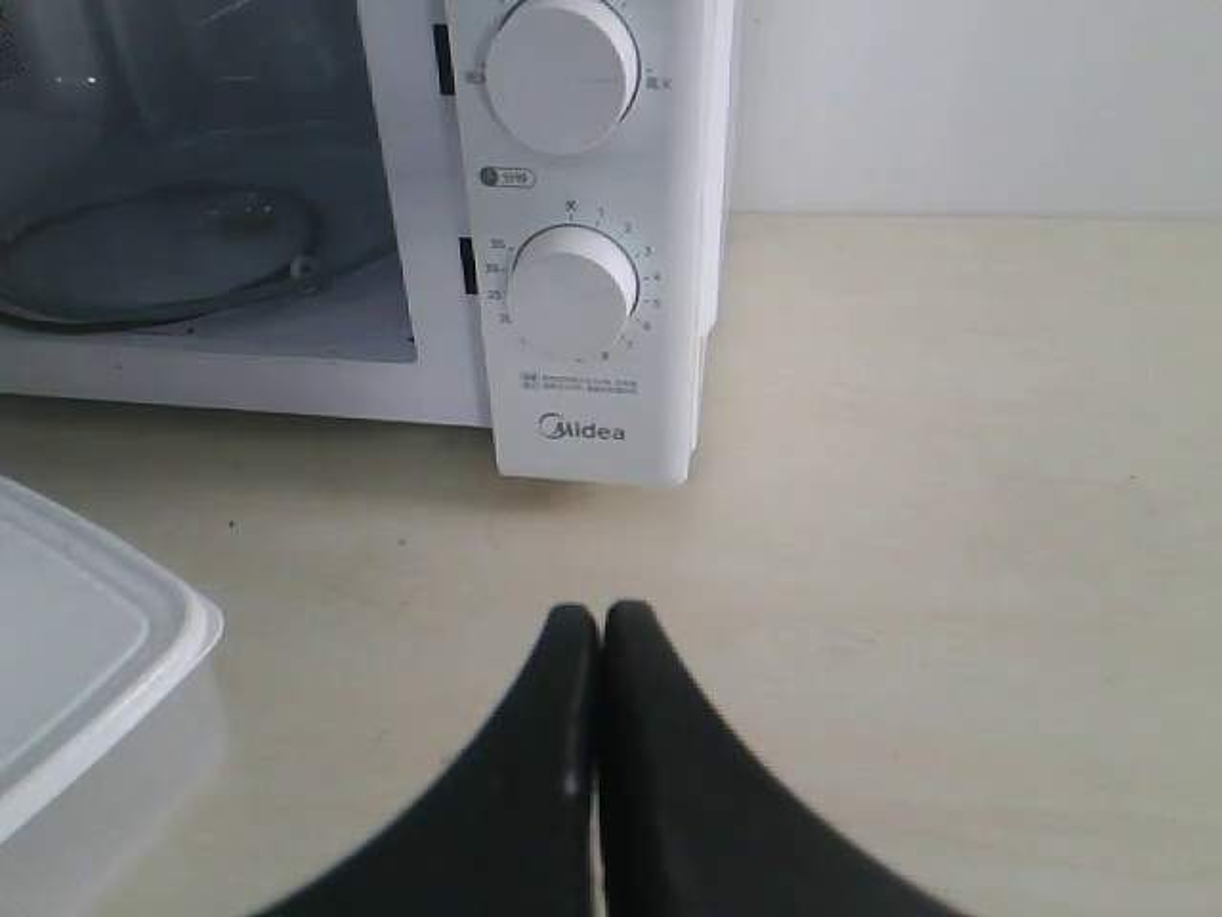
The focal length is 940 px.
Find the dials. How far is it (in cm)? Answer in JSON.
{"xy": [575, 287], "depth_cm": 31.9}
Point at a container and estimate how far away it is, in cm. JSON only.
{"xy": [77, 669], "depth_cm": 27.6}
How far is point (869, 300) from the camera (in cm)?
54.8
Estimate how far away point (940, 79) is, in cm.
57.8
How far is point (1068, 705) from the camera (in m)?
0.318
